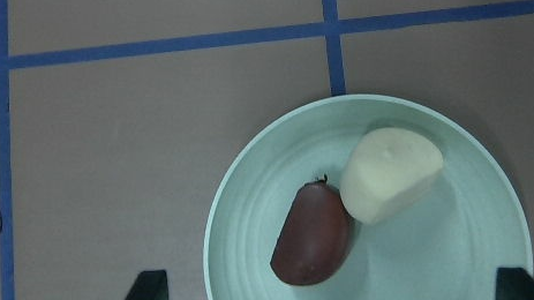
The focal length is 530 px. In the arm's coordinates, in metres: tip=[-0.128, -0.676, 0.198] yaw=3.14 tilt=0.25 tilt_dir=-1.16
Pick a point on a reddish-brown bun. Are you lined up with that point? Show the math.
Reddish-brown bun: at (310, 232)
Where the gripper would land: (335, 219)
Error right in the image ≈ -0.014 m
Error up in the image ≈ -0.008 m
Image right, in the arm's axes = (cos(yaw), sin(yaw)) = (cos(3.14), sin(3.14)) = (-1.000, 0.002)
Image up, in the arm's axes = (-sin(yaw), cos(yaw)) = (-0.002, -1.000)
Move = error right × image right + error up × image up = -0.014 × (-1.000, 0.002) + (-0.008) × (-0.002, -1.000) = (0.014, 0.008) m
New position = tip + move = (-0.128, -0.676) + (0.014, 0.008) = (-0.114, -0.668) m
Distance to move = √(0.014² + 0.008²) = 0.016 m
Lined up (within 0.02 m)? 0.016 < 0.02, so yes
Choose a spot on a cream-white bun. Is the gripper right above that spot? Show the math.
Cream-white bun: at (392, 175)
Where the gripper would land: (335, 219)
Error right in the image ≈ 0.033 m
Error up in the image ≈ 0.025 m
Image right, in the arm's axes = (cos(yaw), sin(yaw)) = (cos(3.14), sin(3.14)) = (-1.000, 0.002)
Image up, in the arm's axes = (-sin(yaw), cos(yaw)) = (-0.002, -1.000)
Move = error right × image right + error up × image up = 0.033 × (-1.000, 0.002) + 0.025 × (-0.002, -1.000) = (-0.033, -0.025) m
New position = tip + move = (-0.128, -0.676) + (-0.033, -0.025) = (-0.161, -0.701) m
Distance to move = √((-0.033)² + (-0.025)²) = 0.041 m
Lined up (within 0.02 m)? 0.041 ≥ 0.02, so no
